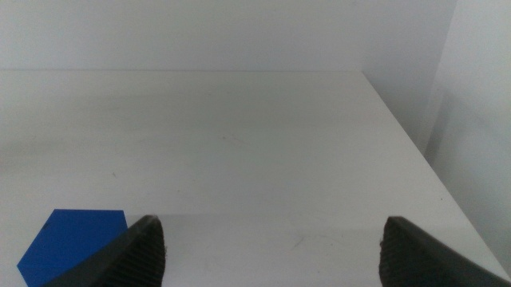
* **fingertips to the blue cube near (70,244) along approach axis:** 100 mm
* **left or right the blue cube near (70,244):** left
